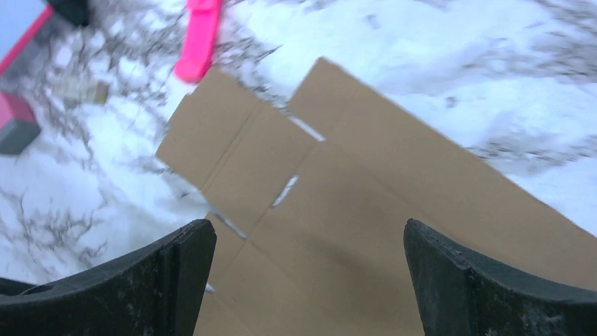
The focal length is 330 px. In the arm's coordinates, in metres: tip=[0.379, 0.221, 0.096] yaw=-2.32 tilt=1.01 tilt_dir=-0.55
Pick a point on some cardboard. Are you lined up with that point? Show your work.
Cardboard: pixel (311, 304)
Where the gripper would land if lowered vertically: (347, 223)
Error right in the image ≈ -0.027 m
Error up in the image ≈ -0.056 m
Image right, in the arm's axes = (cos(yaw), sin(yaw)) = (cos(-2.32), sin(-2.32)) = (-0.681, -0.732)
Image up, in the arm's axes = (-sin(yaw), cos(yaw)) = (0.732, -0.681)
Move = error right · image right + error up · image up = -0.027 · (-0.681, -0.732) + (-0.056) · (0.732, -0.681) = (-0.023, 0.058) m
New position = tip + move = (0.379, 0.221) + (-0.023, 0.058) = (0.356, 0.279) m
Length of the move = √((-0.023)² + 0.058²) = 0.062 m
Lined up (within 0.02 m)? 0.062 ≥ 0.02, so no
